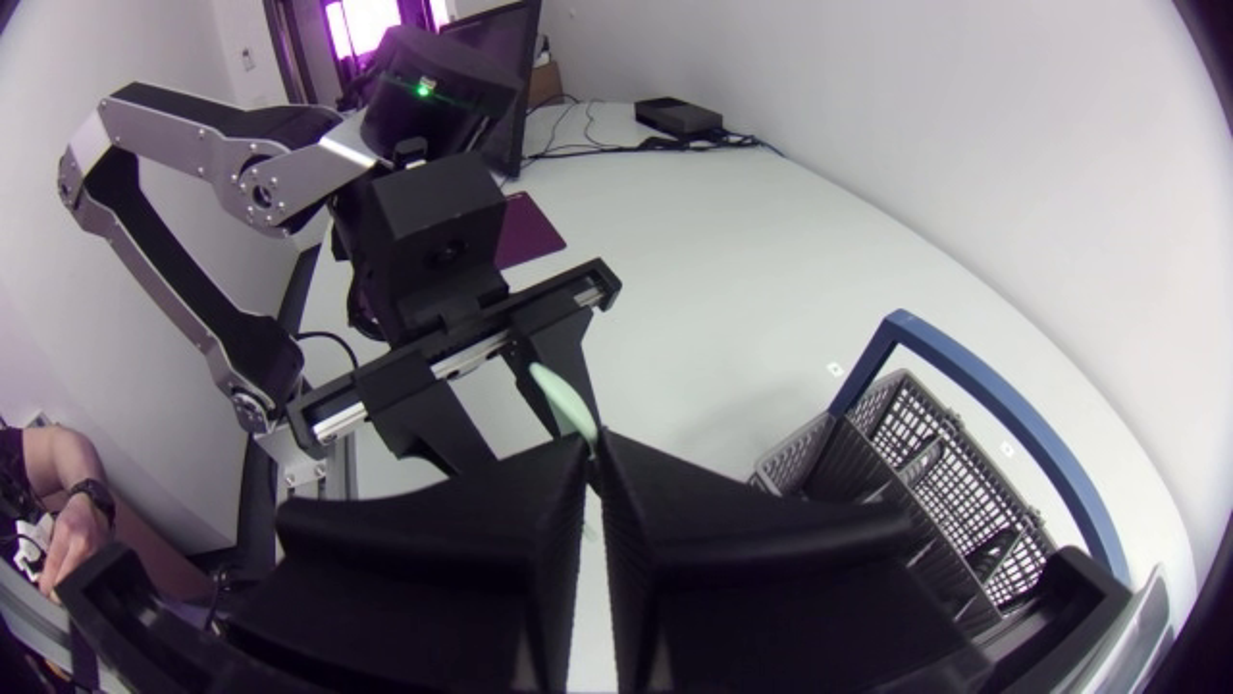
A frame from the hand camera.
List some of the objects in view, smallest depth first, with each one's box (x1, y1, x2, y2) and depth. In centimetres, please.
maroon mat: [495, 193, 566, 270]; 68.9 cm
black monitor: [439, 0, 541, 177]; 74.9 cm
brown cardboard box: [528, 62, 563, 110]; 191.5 cm

